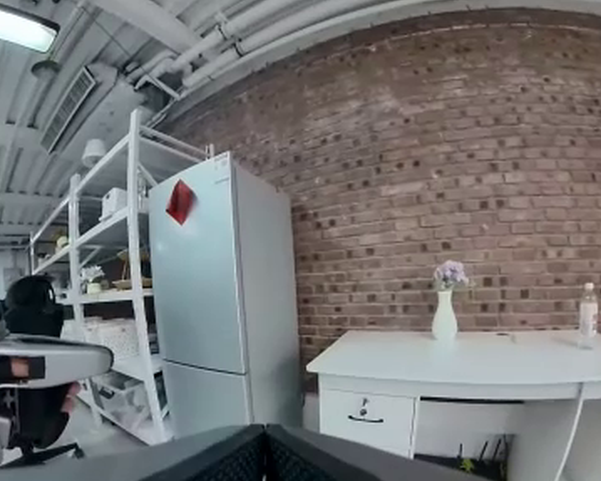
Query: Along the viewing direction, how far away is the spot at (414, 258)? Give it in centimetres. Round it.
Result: Roughly 119 cm from the viewpoint.
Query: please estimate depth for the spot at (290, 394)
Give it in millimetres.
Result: It's 1139 mm away.
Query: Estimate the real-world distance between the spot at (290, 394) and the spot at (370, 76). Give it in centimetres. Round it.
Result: roughly 180 cm
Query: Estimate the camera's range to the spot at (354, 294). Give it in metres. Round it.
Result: Around 1.28 m.
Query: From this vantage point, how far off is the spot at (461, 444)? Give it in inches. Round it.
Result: It's roughly 34 in from the lens.
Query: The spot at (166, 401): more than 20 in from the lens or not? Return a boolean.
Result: True
